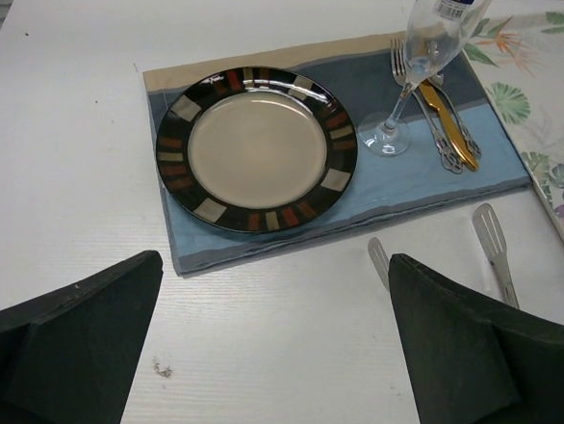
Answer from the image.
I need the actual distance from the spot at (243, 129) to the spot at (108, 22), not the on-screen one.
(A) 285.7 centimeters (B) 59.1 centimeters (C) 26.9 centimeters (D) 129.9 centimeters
C

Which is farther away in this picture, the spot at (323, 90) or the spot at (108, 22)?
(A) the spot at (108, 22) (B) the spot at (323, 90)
A

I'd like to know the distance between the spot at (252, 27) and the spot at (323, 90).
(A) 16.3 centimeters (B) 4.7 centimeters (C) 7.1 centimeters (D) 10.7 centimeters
A

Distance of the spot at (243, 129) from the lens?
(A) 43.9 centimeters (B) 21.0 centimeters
A

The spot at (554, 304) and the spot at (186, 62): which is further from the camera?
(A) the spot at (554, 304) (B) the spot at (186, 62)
B

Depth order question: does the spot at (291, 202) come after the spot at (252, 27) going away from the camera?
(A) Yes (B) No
B

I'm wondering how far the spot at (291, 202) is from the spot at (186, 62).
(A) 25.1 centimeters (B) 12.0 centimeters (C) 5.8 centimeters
A

